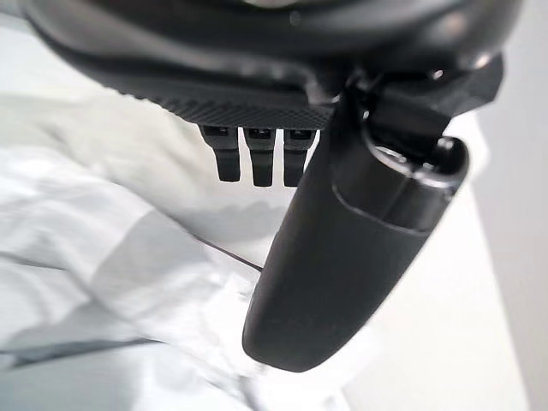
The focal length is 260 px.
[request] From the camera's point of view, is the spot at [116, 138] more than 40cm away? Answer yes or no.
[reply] no
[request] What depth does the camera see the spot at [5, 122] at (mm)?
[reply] around 167mm
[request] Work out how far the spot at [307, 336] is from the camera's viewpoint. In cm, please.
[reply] around 7.0cm
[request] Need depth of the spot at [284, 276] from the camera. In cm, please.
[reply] around 6.1cm
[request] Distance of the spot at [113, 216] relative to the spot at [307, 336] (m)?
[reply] around 0.172m
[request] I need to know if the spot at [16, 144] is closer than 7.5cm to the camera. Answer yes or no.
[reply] no
